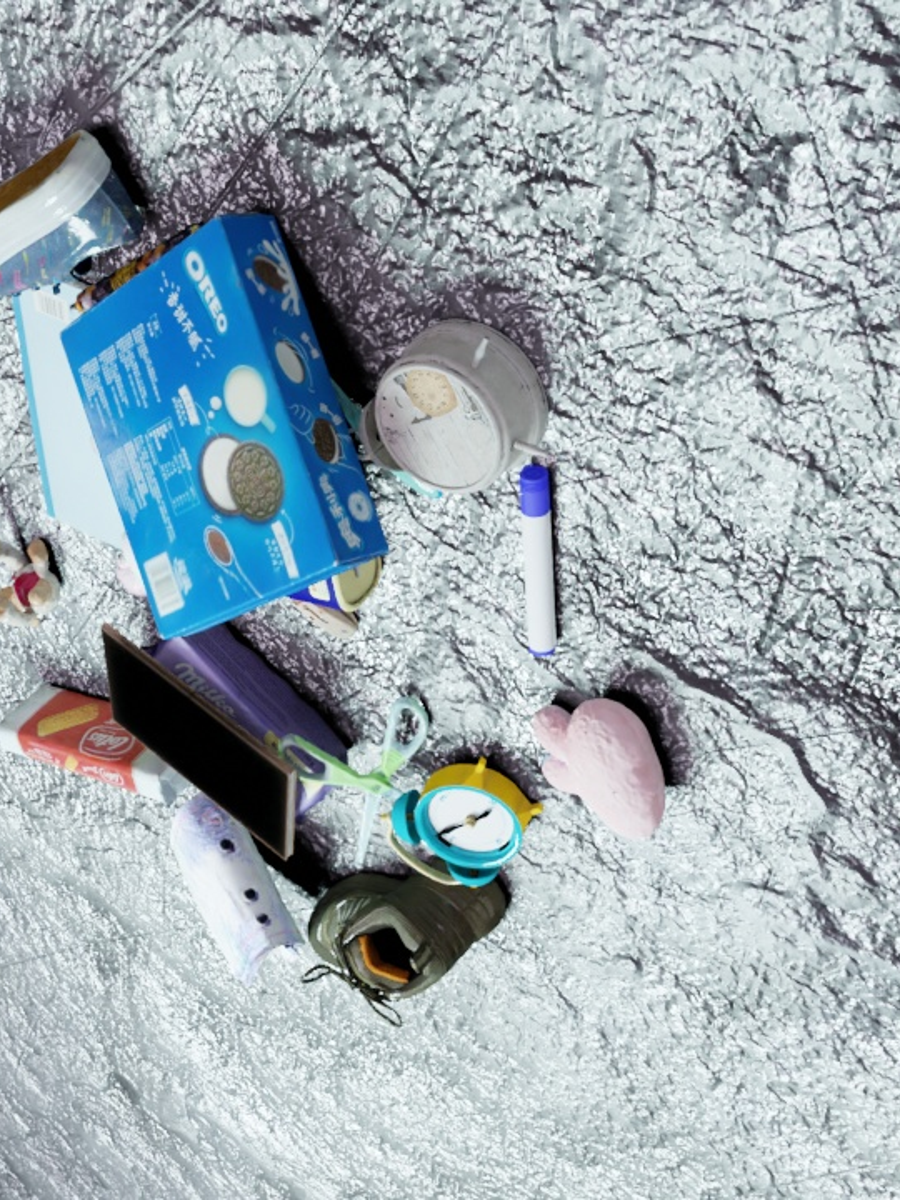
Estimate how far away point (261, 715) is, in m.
1.25
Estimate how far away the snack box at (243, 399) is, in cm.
103.1
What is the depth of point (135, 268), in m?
1.06
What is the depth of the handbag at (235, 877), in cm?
138.2
